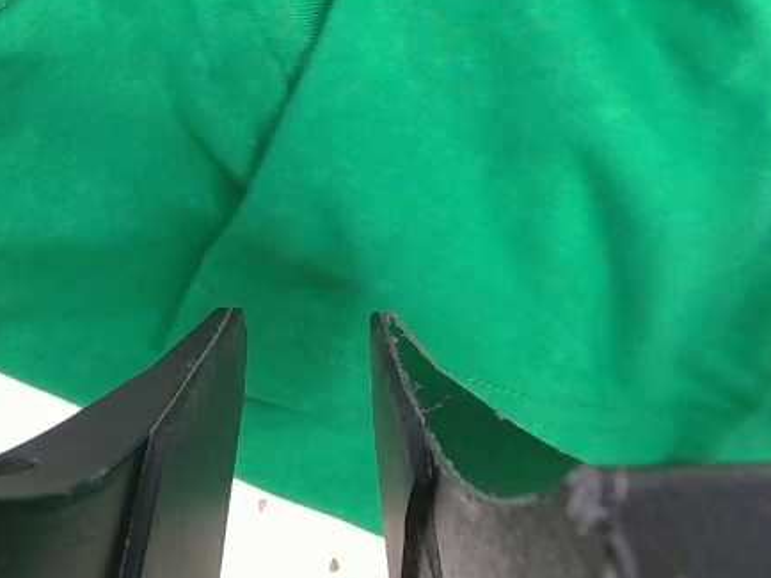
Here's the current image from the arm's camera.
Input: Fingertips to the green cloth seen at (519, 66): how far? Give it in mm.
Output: 72mm
